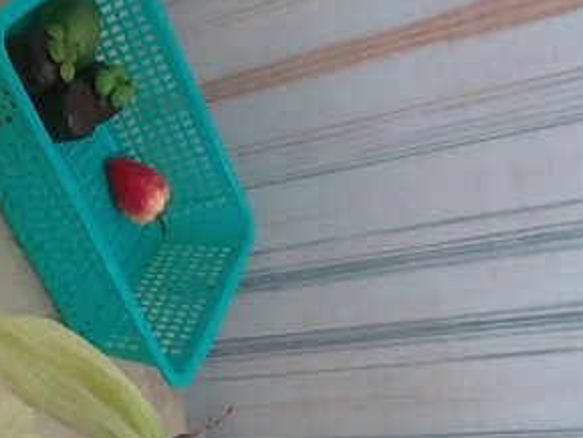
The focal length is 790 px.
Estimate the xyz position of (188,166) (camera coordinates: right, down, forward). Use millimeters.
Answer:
(-109, -55, 826)

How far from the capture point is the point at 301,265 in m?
0.886

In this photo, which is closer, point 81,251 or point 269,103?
point 81,251

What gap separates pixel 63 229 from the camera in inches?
23.58

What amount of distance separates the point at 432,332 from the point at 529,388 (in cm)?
10.2

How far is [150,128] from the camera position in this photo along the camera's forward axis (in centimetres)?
80.5

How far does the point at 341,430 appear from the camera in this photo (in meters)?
0.875

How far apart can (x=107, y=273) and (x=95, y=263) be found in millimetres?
14

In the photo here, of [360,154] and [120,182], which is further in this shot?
[360,154]

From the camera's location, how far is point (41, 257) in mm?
640

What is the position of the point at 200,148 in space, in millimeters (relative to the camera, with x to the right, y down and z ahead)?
(-95, -73, 814)

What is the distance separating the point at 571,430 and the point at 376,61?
408mm

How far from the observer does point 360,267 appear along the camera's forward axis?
0.864 m

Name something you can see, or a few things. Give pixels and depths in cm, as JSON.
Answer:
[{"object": "red fruit", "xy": [138, 188], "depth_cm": 77.9}]

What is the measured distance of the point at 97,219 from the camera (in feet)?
2.517

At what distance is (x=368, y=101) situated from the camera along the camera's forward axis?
0.857m

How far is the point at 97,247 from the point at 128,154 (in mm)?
256

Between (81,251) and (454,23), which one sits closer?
(81,251)
